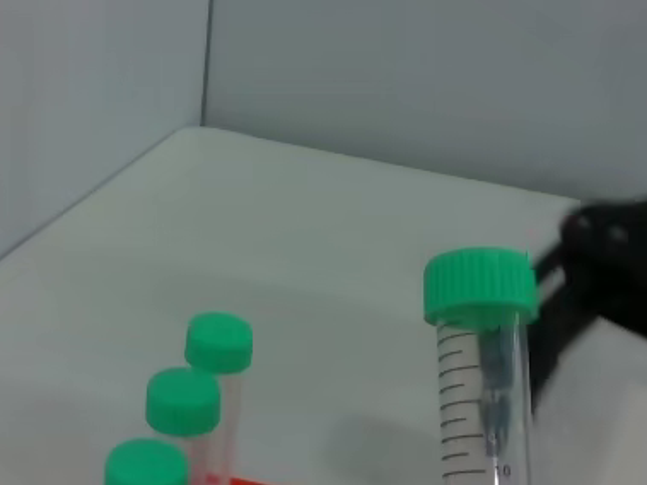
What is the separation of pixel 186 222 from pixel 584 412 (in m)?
0.277

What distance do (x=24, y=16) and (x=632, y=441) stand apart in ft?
1.238

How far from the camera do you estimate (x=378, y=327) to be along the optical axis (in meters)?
0.578

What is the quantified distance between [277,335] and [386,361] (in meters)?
0.059

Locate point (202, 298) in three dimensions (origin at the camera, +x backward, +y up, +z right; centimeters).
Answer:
(-57.9, -3.1, -6.8)

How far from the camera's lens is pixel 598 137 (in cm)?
79.1

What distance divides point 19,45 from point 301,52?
0.302 metres

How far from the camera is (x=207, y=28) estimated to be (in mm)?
821

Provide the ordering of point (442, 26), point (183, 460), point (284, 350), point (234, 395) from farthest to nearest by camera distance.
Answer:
point (442, 26), point (284, 350), point (234, 395), point (183, 460)

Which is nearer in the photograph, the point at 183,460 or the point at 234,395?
the point at 183,460

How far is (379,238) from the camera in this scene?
689 mm

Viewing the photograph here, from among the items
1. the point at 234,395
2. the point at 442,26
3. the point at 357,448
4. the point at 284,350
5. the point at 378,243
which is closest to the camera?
the point at 234,395

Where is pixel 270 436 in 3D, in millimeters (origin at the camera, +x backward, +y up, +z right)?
(-470, -89, -24)

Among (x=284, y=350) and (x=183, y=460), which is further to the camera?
(x=284, y=350)

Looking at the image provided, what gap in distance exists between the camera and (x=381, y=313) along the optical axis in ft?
1.945

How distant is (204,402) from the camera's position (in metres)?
0.280

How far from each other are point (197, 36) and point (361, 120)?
0.467ft

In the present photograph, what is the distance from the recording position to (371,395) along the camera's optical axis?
1.690 ft

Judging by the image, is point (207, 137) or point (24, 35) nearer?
point (24, 35)

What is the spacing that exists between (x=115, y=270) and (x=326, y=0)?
1.009ft

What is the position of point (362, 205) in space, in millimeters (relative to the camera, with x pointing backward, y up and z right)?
(-734, 26, 27)

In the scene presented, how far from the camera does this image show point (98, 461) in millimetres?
435

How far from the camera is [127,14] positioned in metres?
0.676
